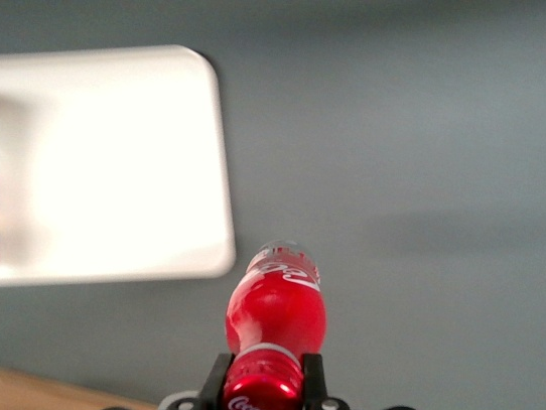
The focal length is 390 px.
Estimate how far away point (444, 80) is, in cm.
43.1
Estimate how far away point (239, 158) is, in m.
0.457
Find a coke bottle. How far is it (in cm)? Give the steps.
Location: (275, 321)
Edges: (227, 341), (320, 346)
Apparent size = √((320 − 227)² + (346 − 341)²) = 93 px
Actual size ≈ 3.9 cm
Distance from the camera = focal length × actual size ÷ apparent size = 390 × 3.9 ÷ 93 = 16.4 cm
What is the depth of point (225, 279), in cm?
50.4
